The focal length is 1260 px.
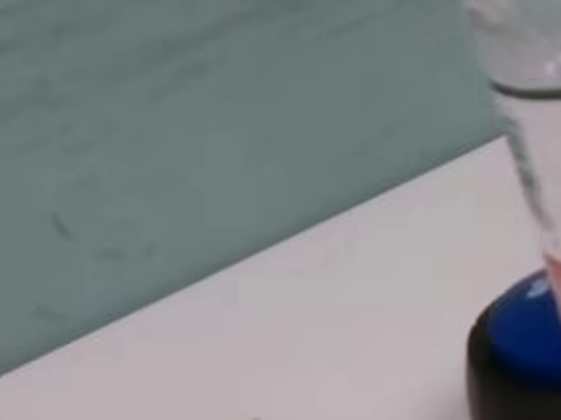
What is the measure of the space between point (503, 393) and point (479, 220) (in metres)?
0.195

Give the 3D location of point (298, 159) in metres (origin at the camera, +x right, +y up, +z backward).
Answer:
(0.008, 0.022, -0.560)

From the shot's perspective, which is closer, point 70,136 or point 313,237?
point 70,136

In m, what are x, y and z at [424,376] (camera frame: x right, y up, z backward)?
(0.046, -0.054, -0.414)

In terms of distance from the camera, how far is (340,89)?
561 millimetres

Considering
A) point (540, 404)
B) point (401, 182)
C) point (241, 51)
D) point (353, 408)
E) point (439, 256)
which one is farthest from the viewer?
point (401, 182)

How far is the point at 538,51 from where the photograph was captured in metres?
0.226

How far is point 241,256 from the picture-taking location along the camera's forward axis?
0.558 meters

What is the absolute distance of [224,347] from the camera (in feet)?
1.585

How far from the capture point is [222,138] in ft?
1.781

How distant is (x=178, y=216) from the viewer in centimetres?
54.2

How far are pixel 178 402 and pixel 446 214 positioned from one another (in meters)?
0.150

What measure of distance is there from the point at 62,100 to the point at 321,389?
0.169 m

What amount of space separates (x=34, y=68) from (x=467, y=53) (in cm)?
20.2

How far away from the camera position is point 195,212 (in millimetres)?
545

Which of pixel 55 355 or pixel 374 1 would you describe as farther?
pixel 374 1

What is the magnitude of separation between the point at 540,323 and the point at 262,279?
0.689 ft

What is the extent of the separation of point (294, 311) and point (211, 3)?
5.34 inches

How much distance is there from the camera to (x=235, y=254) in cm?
55.7

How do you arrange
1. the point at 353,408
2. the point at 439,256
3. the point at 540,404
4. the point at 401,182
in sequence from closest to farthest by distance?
the point at 540,404, the point at 353,408, the point at 439,256, the point at 401,182

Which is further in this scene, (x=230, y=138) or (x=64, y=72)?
(x=230, y=138)

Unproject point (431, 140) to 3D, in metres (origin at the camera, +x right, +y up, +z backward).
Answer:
(0.069, 0.032, -0.586)

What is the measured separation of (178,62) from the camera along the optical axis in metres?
0.527
